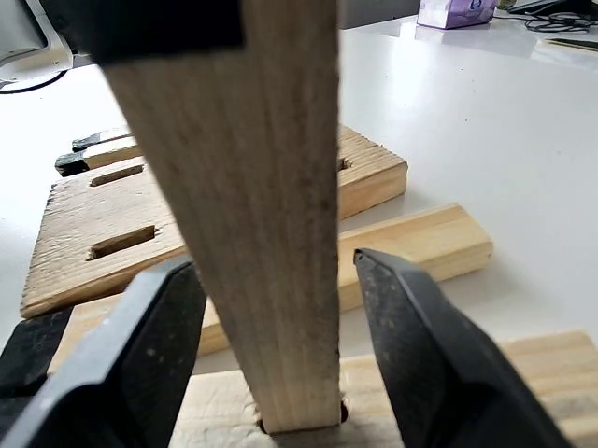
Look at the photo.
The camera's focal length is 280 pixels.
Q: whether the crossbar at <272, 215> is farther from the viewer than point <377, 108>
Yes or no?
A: No
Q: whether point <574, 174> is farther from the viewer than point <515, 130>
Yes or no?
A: No
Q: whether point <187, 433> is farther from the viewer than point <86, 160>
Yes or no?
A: No
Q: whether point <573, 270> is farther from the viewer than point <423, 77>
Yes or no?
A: No
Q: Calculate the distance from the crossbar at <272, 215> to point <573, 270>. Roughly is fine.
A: 17cm
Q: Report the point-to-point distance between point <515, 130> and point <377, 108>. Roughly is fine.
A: 13cm
